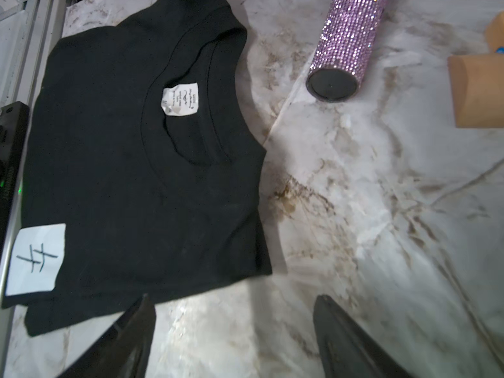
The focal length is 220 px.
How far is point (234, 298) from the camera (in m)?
0.146
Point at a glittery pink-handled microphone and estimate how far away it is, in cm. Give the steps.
Position in the image: (337, 69)
Endpoints: (321, 35), (371, 50)
Apparent size = √((371 − 321)² + (50 − 35)²) = 52 px
Physical size ≈ 3.5 cm
Distance = focal length × physical size / apparent size = 220 × 3.5 / 52 = 14.8 cm
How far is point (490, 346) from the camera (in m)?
0.110
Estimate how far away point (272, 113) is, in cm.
18.0
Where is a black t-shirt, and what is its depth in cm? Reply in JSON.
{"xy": [146, 179], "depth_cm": 16.9}
